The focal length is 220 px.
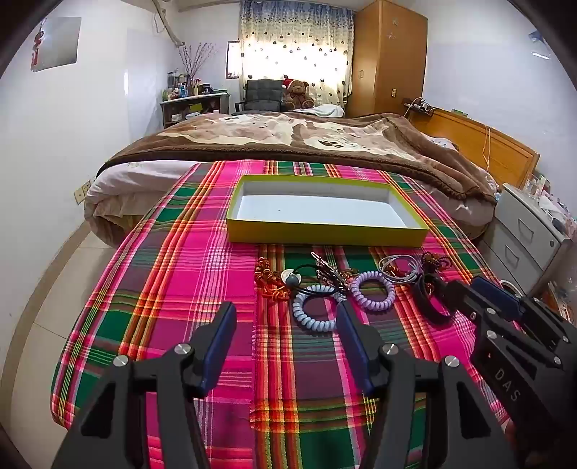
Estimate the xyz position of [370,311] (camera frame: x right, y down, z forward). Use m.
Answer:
(0.086, 0.063, 0.205)

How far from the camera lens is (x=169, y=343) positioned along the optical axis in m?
0.16

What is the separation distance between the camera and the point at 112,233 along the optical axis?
67.7 centimetres

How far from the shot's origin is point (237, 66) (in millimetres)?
1950

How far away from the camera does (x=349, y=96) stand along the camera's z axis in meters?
2.15

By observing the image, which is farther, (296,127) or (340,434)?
(296,127)

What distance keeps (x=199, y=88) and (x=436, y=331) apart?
9.566ft

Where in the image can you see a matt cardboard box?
(324,232)

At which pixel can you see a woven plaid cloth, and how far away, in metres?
(173, 274), 0.225 metres

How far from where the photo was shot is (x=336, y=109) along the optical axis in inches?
84.83

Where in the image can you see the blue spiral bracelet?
(315,310)

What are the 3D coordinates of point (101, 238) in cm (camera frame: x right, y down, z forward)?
(-74.5, -4.1, 67.5)

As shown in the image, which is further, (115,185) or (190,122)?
(190,122)

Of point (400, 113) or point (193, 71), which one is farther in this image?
point (193, 71)

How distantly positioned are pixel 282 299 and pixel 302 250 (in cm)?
7.8

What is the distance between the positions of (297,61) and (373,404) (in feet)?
9.73

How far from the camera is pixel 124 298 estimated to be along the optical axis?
0.19 metres

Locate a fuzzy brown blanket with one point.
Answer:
[289, 144]

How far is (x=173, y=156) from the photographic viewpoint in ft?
2.01

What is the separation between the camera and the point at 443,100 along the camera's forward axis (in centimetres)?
124.1

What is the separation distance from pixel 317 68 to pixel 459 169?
221.6cm
